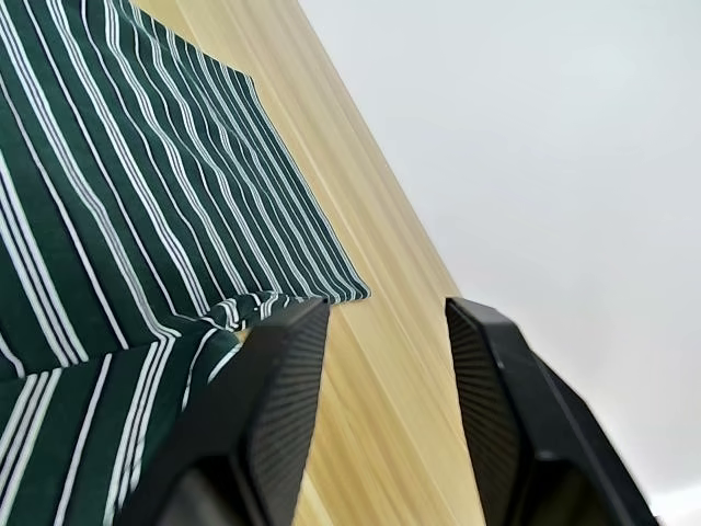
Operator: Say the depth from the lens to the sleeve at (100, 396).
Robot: 129 mm
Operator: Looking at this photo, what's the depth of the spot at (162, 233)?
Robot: 191 mm
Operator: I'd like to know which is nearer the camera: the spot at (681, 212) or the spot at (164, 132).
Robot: The spot at (164, 132)
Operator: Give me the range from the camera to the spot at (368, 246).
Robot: 455 mm
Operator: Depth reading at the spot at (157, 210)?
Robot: 197 mm
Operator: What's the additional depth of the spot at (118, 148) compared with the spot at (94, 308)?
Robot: 53 mm
